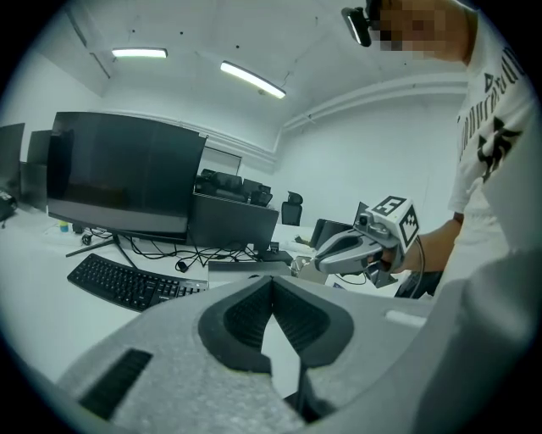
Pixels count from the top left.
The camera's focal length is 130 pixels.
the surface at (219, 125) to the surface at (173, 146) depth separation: 7 feet.
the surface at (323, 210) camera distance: 7 feet.
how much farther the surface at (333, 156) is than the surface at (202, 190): 3 feet.
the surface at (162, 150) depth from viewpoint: 1 foot.
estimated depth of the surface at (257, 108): 9 feet.
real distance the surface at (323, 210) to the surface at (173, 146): 7 feet.
